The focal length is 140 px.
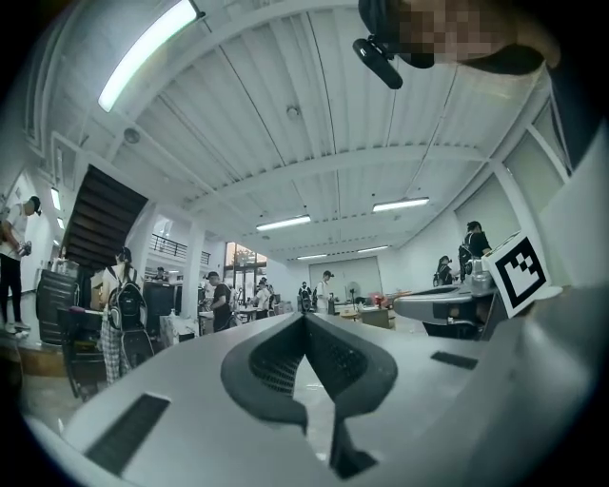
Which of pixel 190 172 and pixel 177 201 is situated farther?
pixel 177 201

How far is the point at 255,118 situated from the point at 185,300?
306.6 cm

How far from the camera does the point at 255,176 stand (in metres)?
2.067

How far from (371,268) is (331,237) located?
2307mm

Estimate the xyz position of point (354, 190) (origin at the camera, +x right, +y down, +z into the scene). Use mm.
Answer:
(977, -1014, 2611)

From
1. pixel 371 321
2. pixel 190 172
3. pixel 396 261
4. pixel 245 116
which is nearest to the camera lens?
pixel 245 116

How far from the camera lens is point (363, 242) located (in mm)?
5093

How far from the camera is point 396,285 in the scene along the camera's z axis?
195.89 inches

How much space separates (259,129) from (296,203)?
1.659 m

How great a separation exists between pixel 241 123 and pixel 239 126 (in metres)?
0.055

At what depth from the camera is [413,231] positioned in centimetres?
438.1

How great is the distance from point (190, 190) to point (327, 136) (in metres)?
2.459

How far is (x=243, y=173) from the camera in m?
2.019

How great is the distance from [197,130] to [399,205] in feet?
11.221

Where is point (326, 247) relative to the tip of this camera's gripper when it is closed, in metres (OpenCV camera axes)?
(0.853, 0.128, 5.246)

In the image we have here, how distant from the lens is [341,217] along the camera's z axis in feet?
11.875

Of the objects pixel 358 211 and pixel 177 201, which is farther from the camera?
pixel 358 211

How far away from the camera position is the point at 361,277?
18.107ft

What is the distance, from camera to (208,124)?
1.177 metres

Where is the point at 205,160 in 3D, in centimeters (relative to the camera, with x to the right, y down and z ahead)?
(-140.3, -117.8, 164.2)

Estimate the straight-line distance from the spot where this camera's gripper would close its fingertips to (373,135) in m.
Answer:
2.210

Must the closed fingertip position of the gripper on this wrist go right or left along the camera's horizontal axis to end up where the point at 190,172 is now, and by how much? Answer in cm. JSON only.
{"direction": "left", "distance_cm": 152.5}

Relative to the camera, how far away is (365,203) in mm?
3040

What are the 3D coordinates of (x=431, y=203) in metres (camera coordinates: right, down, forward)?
(3.365, -1.056, 2.995)

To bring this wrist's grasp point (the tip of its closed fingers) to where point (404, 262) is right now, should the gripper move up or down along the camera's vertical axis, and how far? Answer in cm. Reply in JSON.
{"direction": "down", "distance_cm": 72.6}

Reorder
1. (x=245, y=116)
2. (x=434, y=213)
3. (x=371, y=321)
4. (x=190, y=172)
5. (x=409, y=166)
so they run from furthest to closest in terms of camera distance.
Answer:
(x=434, y=213), (x=371, y=321), (x=409, y=166), (x=190, y=172), (x=245, y=116)

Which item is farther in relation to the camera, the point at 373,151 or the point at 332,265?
the point at 332,265
